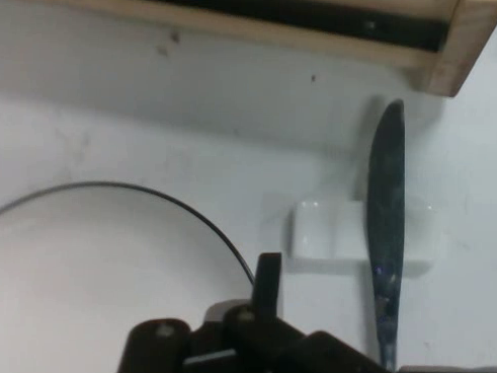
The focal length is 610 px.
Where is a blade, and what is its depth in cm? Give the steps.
Position in the image: (385, 202)
Endpoints: (366, 235), (403, 235)
Apparent size = 403 - 366 = 37 px
Real size: about 1.8 cm
Depth = focal length * real size / apparent size = 610 * 1.8 / 37 = 29.7 cm
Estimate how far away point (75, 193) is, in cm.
30.0
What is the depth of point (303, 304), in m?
0.31
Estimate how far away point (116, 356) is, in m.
0.30
